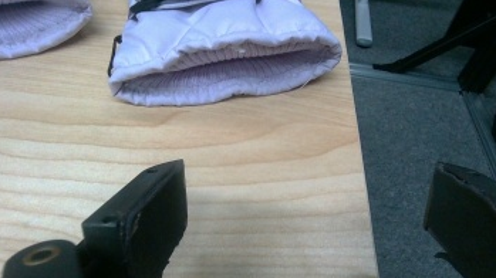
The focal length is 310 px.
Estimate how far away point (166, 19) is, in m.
0.158
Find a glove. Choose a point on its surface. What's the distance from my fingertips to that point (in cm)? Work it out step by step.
Where the fingertips would meet: pixel (299, 182), depth ~ 11.2 cm
Glove: pixel (212, 47), depth ~ 14.1 cm
Forward = object depth - fingertip depth = 14.1 - 11.2 = 2.9 cm
Right of the fingertips ~ -3.7 cm
Down from the fingertips ~ -6.0 cm
Straight-line distance = sqrt(forward**2 + right**2 + down**2) = sqrt(2.9**2 + (-3.7)**2 + (-6.0)**2) = 7.6 cm
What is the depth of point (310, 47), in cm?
15.8
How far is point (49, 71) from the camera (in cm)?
16.9
